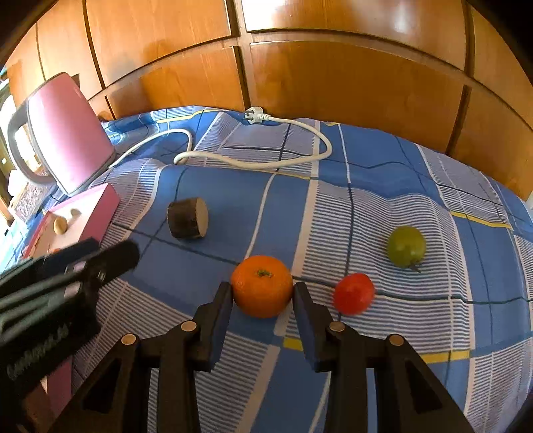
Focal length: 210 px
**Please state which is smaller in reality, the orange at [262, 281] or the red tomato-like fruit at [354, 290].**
the red tomato-like fruit

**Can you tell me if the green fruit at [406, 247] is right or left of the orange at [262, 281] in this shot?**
right

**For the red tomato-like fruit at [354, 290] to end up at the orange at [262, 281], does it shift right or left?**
left

